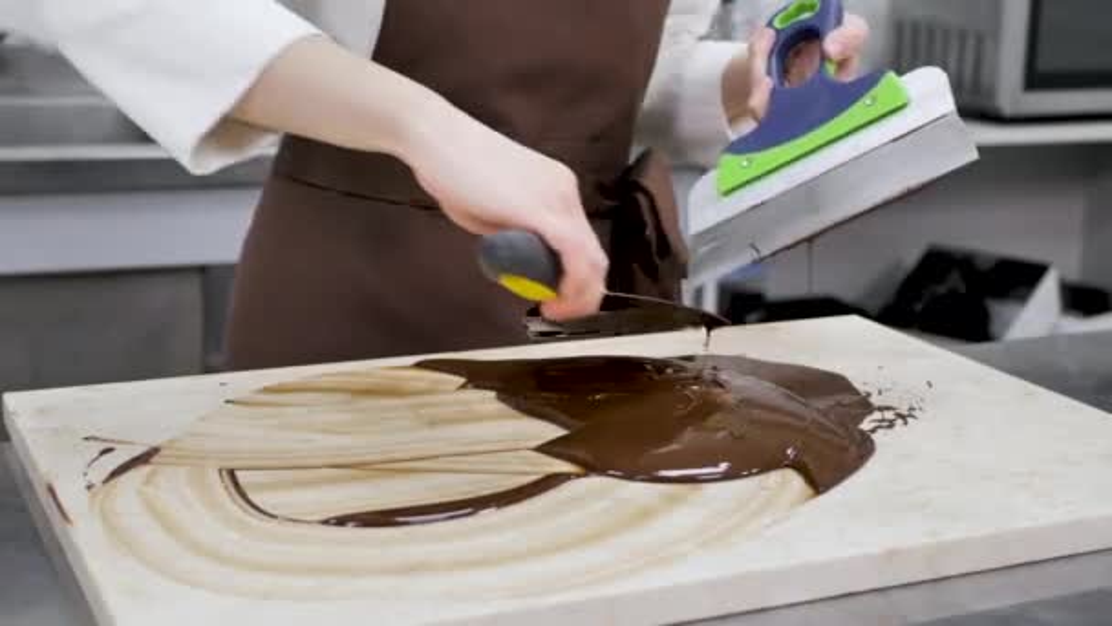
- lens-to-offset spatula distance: 1.6 m
